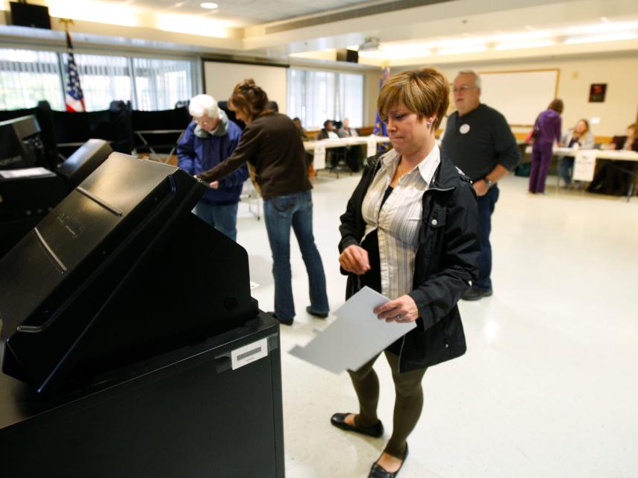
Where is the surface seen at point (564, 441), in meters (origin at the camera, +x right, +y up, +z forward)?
(0.99, -0.82, 1.68)

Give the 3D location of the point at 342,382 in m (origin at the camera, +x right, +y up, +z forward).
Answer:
(0.11, -0.71, 2.06)

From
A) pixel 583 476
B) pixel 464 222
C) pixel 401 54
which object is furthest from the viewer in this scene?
pixel 401 54

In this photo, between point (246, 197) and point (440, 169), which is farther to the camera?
point (246, 197)

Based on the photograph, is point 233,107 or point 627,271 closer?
point 233,107

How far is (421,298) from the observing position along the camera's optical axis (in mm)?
1074

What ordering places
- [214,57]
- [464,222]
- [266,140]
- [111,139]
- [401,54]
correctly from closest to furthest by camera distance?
[464,222], [266,140], [111,139], [214,57], [401,54]

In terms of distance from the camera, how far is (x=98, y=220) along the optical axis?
73 centimetres

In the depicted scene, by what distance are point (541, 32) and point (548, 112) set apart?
1.72 metres

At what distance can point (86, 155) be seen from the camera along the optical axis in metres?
1.66

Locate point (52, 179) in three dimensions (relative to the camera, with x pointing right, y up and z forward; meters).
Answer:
(-1.43, 0.32, 2.25)

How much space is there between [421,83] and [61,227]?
0.90 meters

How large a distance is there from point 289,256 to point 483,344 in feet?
4.01

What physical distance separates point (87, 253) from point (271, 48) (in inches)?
296

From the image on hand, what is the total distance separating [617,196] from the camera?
651 cm

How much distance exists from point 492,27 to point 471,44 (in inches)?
126

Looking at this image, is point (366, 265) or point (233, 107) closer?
point (366, 265)

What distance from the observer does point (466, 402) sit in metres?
1.90

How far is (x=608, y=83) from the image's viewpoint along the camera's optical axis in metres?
7.88

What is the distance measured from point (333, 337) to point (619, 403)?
1653 millimetres

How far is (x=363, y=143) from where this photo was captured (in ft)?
27.8

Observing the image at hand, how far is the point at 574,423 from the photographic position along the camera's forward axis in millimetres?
1777

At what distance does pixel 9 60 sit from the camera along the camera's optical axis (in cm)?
606
